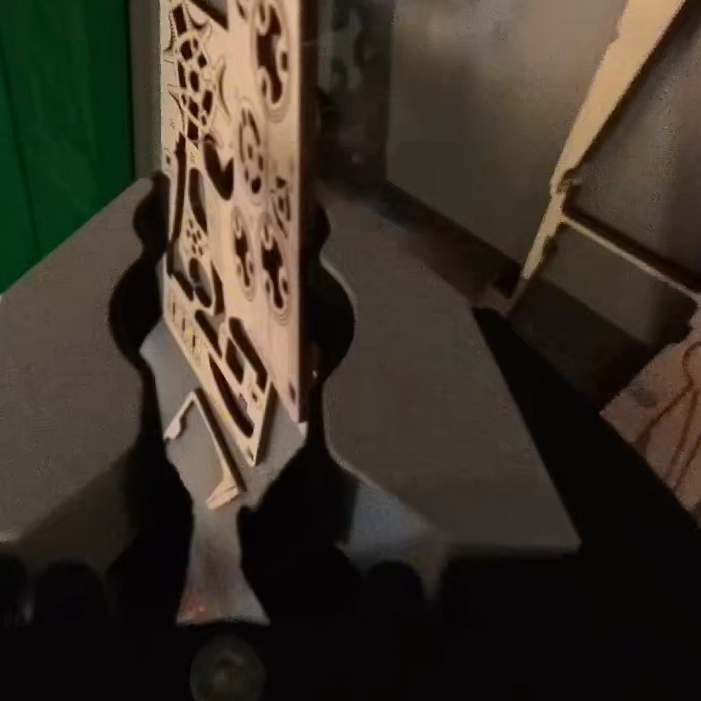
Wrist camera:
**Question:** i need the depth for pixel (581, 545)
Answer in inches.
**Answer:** 2.8

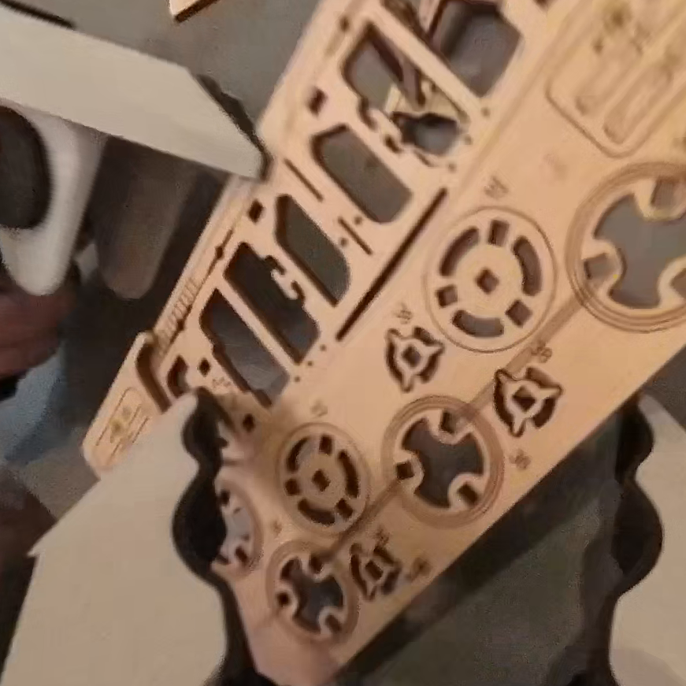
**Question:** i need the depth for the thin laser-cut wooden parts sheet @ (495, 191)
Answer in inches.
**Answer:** 4.4

